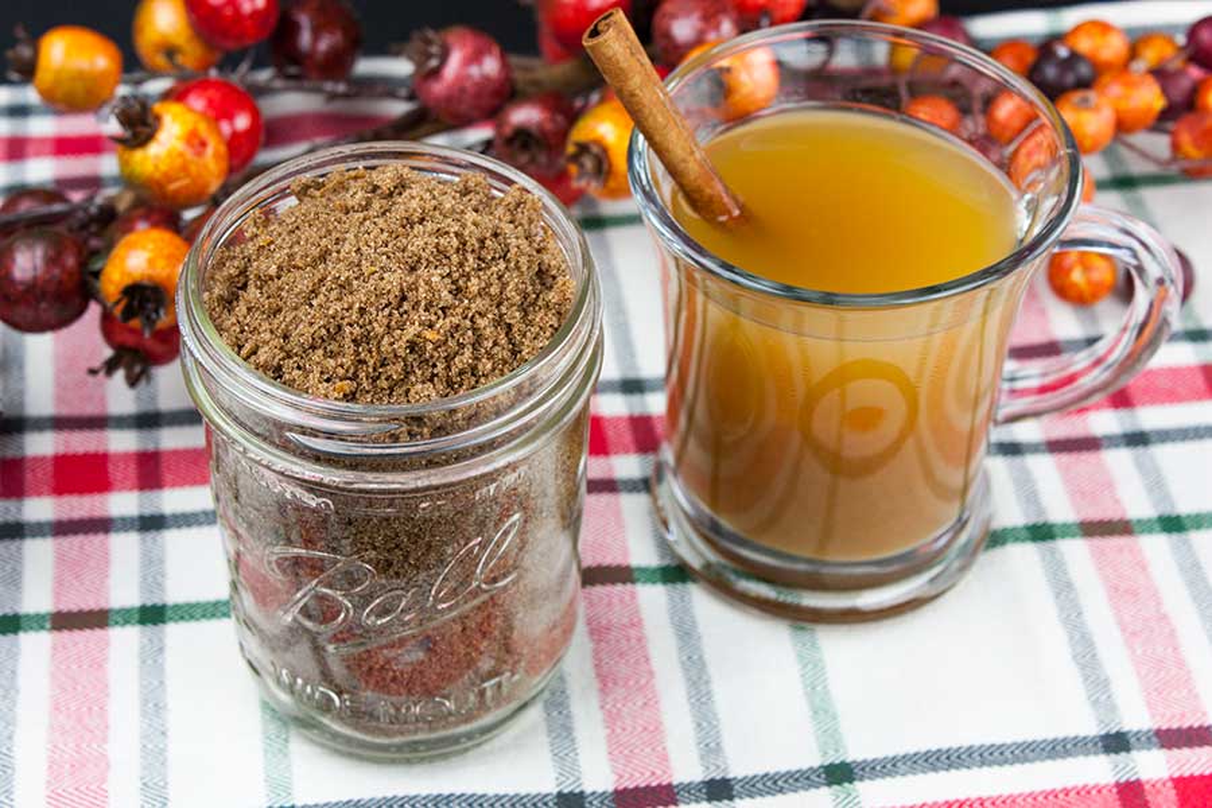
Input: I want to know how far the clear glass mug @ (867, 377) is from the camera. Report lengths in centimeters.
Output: Estimated at 51.8cm.
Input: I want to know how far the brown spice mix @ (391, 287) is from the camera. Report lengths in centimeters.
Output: Estimated at 47.2cm.
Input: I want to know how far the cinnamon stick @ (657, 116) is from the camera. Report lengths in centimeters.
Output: Estimated at 51.2cm.
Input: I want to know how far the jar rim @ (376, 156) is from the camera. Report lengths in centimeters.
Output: Estimated at 51.8cm.
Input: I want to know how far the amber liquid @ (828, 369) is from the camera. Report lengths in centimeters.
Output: Estimated at 51.7cm.
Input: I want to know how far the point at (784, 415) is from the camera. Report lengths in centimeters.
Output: Estimated at 53.3cm.
